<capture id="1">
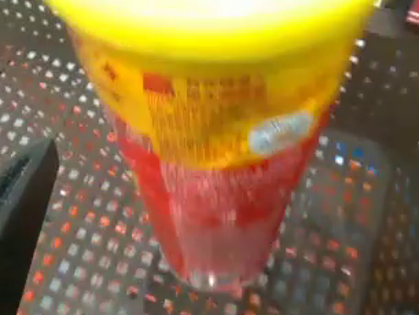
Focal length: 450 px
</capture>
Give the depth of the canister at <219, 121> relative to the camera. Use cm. 9
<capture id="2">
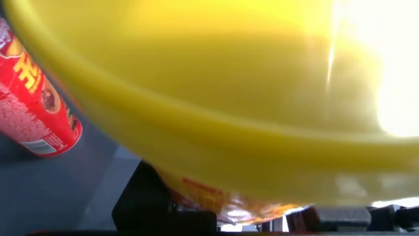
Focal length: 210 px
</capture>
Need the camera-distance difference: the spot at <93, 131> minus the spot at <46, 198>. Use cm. 5
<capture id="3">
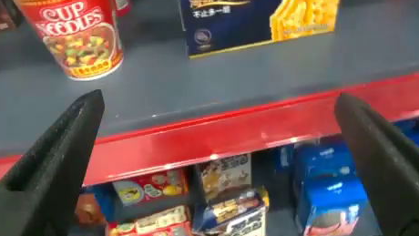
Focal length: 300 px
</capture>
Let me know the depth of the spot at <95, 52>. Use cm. 28
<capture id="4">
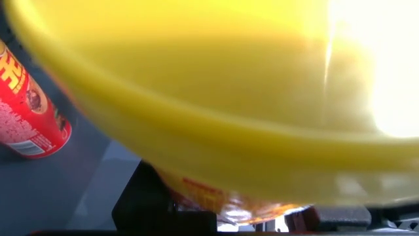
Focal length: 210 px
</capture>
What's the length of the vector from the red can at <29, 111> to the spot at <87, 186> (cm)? 10
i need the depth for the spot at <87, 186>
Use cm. 26
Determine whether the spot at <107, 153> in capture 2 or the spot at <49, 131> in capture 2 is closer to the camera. spot at <49, 131> in capture 2
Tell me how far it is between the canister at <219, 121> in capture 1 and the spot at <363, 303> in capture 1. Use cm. 20
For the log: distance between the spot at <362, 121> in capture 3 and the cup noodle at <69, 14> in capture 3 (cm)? 24
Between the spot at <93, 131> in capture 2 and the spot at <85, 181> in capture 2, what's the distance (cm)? 7
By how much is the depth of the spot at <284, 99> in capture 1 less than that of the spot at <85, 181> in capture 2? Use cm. 17
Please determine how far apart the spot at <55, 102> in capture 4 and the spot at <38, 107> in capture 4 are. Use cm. 9
